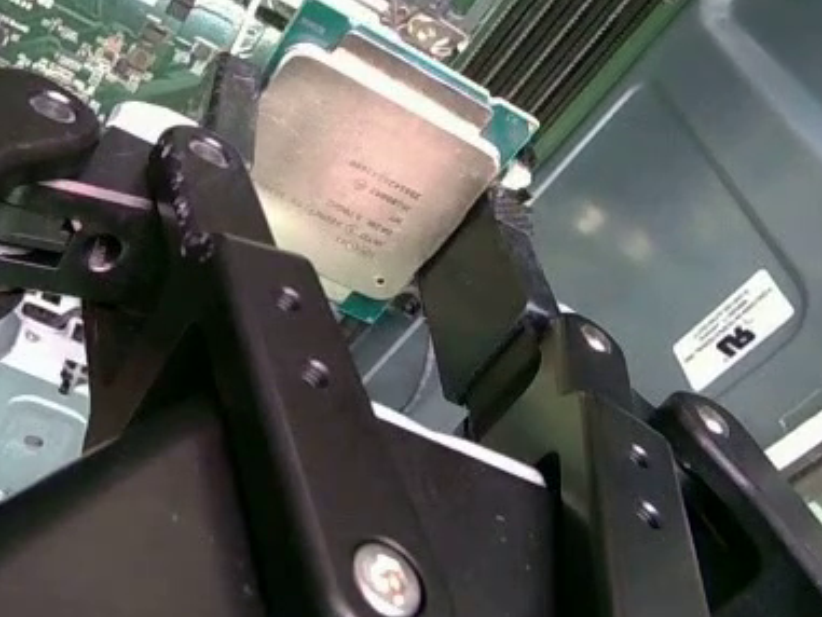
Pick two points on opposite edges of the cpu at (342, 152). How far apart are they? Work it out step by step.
Physical size ≈ 4.2 cm
Edge pixels: (257, 101), (458, 223)
Size in the image = √((458 - 257)² + (223 - 101)²) = 235 px
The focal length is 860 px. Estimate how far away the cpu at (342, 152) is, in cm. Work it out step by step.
Depth = focal length · physical size / size in the image = 860 · 4.2 / 235 = 15.4 cm
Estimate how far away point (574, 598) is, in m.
0.076
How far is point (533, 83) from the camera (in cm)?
28.0
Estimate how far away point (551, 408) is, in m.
0.107
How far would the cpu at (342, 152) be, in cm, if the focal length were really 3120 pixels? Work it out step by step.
Depth = focal length · physical size / size in the image = 3120 · 4.2 / 235 = 55.8 cm
